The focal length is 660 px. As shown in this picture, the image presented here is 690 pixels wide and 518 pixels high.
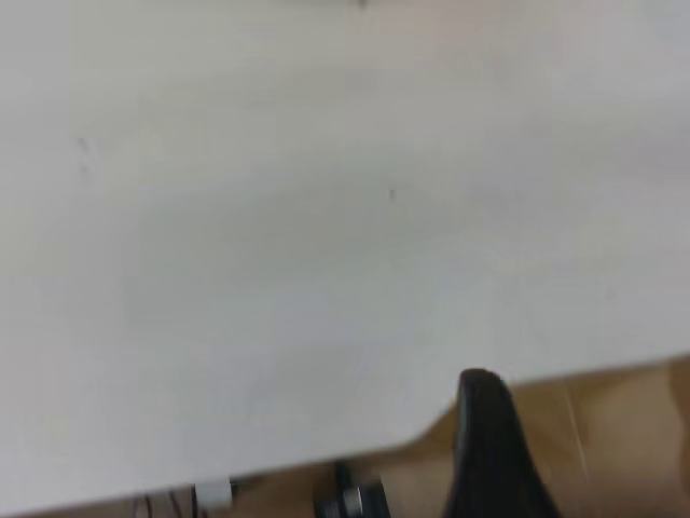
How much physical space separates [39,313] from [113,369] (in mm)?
62

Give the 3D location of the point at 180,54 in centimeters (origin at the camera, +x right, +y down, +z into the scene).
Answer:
(-12.3, -15.2, 47.6)

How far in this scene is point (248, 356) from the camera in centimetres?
41.4

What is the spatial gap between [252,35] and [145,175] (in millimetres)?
130

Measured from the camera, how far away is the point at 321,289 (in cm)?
42.7

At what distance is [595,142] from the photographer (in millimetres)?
459

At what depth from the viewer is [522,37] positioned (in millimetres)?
482

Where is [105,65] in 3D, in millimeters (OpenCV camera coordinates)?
(-175, -143, 473)

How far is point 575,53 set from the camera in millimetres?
479

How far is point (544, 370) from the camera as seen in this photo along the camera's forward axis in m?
0.413

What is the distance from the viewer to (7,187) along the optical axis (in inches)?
17.57

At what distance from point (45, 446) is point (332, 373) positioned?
0.576 feet

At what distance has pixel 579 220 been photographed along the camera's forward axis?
442 mm

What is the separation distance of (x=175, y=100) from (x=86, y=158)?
72 millimetres

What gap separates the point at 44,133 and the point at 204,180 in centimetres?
11.6

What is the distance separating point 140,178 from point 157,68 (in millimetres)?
85

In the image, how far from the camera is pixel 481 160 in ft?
1.491

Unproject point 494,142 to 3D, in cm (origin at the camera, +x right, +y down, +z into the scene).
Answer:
(9.8, -8.6, 45.8)
